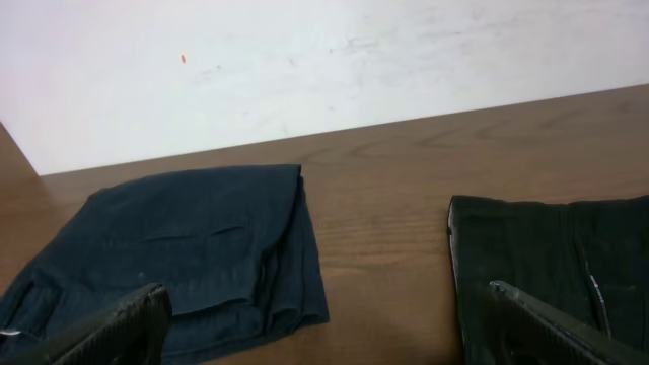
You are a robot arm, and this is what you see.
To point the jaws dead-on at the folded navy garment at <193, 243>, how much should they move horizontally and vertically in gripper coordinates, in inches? Left by 4.9 inches, down by 4.5 inches.
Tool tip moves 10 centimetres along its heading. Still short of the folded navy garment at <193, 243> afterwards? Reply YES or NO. YES.
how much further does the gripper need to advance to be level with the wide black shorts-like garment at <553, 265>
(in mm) 147 millimetres.
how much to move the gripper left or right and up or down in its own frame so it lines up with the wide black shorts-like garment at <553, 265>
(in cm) Right by 19.2 centimetres, down by 11.2 centimetres.
